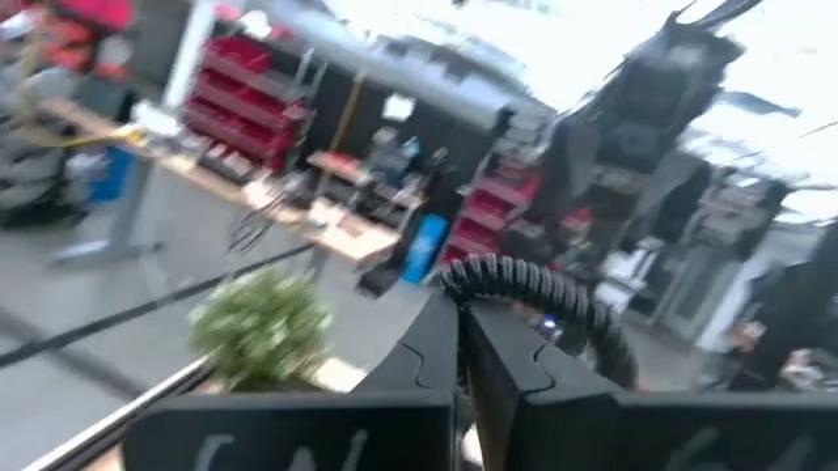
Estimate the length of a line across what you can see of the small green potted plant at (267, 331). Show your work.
True size: about 17.4 cm
Opposite edges: (193, 331), (324, 331)
Apparent size = 324 - 193 = 131 px
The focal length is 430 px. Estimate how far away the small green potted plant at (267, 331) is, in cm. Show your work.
Distance = focal length * true size / apparent size = 430 * 17.4 / 131 = 57.1 cm
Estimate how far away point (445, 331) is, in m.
0.080
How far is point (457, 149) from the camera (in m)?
4.677
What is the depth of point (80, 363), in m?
1.683
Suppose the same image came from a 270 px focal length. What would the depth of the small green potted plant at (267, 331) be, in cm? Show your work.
Distance = focal length * true size / apparent size = 270 * 17.4 / 131 = 35.9 cm
